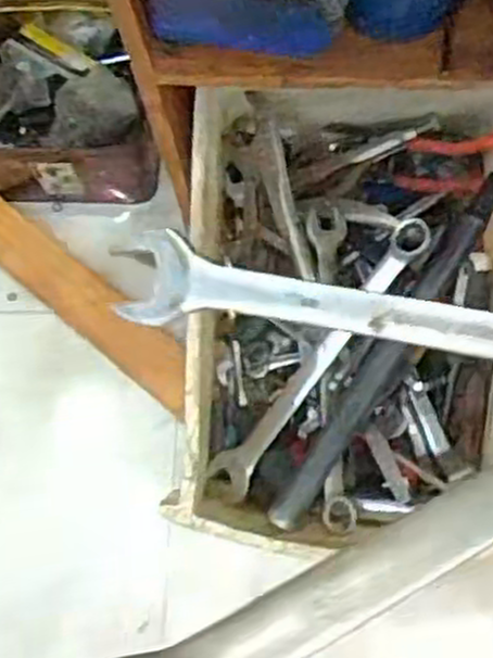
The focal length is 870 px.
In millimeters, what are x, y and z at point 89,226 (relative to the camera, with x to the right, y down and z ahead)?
(-172, -118, 1002)

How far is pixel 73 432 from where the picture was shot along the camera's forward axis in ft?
3.13

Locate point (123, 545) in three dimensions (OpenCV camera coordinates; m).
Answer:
(-0.115, 0.207, 0.904)

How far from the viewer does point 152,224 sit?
1.00m

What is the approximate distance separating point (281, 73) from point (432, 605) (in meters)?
0.53

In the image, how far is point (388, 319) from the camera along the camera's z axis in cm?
28.5

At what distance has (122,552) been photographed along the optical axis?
902 mm

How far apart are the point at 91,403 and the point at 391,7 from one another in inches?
20.86

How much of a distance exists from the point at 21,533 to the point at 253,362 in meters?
0.29

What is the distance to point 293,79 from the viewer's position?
653 mm

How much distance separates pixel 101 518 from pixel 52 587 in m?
0.07

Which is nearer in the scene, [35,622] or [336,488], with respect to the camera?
[336,488]

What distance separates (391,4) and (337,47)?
54mm

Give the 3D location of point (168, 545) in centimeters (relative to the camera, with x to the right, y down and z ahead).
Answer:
(-7.0, 20.6, 88.9)

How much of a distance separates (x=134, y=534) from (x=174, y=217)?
1.114ft

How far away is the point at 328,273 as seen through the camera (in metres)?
0.79

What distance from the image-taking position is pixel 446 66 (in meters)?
0.64

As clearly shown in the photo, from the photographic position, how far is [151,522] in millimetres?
906

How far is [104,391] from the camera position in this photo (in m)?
0.95

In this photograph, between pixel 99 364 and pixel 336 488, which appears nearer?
pixel 336 488
